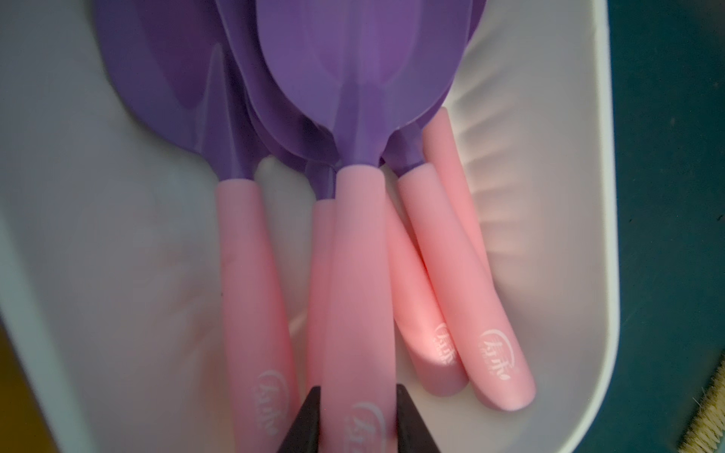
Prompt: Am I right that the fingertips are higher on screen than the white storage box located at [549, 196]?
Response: No.

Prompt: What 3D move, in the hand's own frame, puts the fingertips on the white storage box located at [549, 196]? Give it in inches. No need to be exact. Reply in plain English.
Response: Roughly 3 inches to the right, 2 inches up and 1 inch forward.

